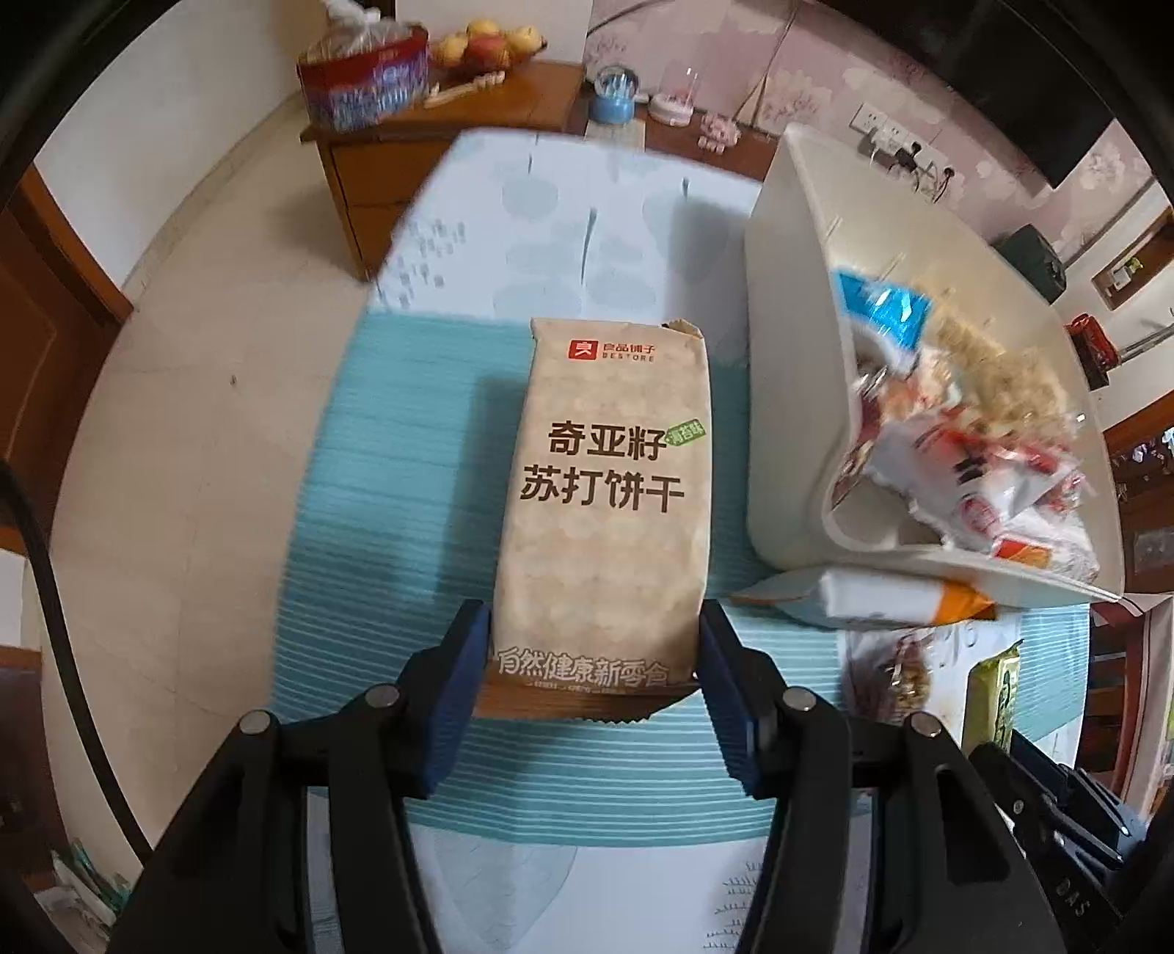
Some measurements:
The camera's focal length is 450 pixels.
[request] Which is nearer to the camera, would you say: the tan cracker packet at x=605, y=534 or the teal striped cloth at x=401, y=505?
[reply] tan cracker packet
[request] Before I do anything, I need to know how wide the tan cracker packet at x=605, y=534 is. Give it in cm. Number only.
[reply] 5.5
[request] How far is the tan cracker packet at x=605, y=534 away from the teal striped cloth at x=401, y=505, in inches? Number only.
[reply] 3.7
